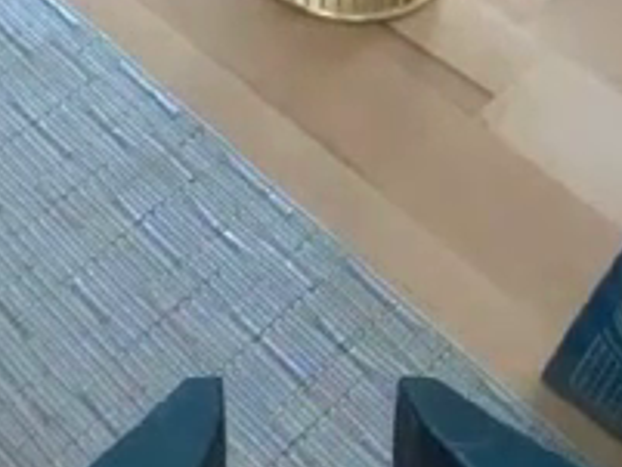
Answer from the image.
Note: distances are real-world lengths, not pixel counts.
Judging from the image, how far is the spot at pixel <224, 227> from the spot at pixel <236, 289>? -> 23 millimetres
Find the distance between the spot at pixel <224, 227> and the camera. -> 320 millimetres
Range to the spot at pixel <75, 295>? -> 304 millimetres
